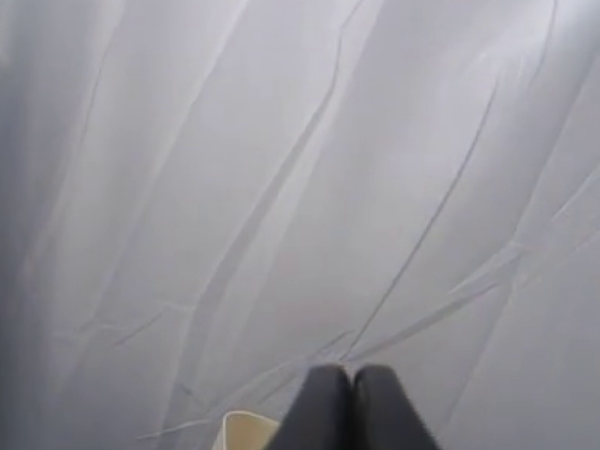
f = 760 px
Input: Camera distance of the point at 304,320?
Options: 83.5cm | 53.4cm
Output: 83.5cm
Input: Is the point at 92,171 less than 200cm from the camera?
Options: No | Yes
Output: Yes
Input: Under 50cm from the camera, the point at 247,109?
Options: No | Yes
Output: No
